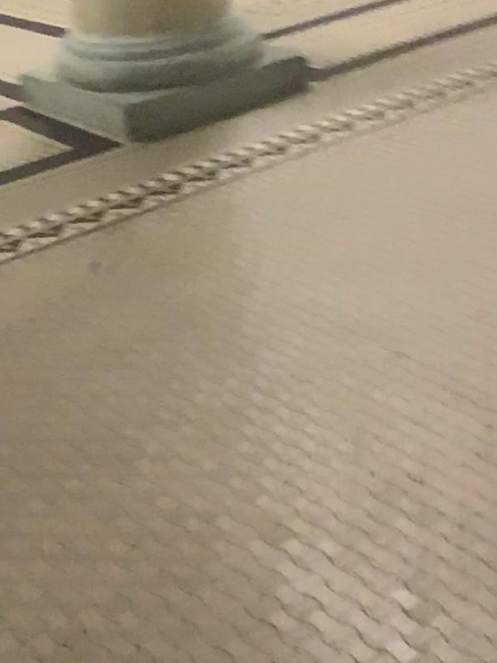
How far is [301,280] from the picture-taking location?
288 cm

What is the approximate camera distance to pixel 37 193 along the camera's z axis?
357 cm

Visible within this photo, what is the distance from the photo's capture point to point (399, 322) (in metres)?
2.65

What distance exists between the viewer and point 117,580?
2015 millimetres

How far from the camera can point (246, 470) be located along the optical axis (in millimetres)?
2248

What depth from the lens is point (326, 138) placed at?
3709 millimetres

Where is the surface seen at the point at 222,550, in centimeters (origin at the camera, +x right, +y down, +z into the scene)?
(-4, 33, 206)

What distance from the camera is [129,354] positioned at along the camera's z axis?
2.67 meters

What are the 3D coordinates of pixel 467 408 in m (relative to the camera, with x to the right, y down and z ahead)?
(0.38, 0.13, 2.34)

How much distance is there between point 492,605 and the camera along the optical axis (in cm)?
188

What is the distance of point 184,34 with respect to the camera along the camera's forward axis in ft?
13.6
